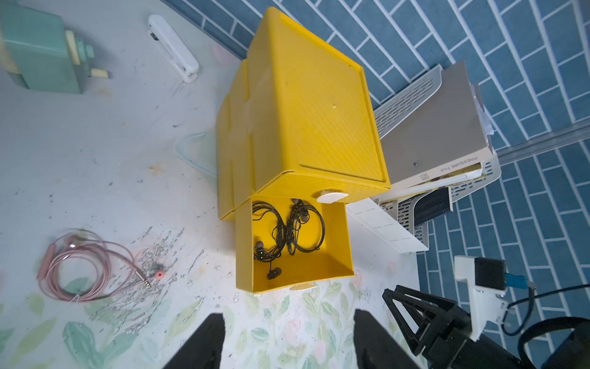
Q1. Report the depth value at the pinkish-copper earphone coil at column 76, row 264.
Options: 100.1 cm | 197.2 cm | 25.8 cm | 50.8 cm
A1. 25.8 cm

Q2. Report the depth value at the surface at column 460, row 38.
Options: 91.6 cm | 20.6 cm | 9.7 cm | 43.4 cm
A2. 43.4 cm

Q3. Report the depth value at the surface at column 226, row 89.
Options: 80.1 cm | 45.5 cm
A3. 45.5 cm

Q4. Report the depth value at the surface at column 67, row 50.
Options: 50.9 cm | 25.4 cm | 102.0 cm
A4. 25.4 cm

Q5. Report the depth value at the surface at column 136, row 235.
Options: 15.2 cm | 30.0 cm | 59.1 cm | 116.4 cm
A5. 30.0 cm

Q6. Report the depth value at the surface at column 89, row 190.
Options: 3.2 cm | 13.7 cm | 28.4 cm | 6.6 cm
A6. 28.4 cm

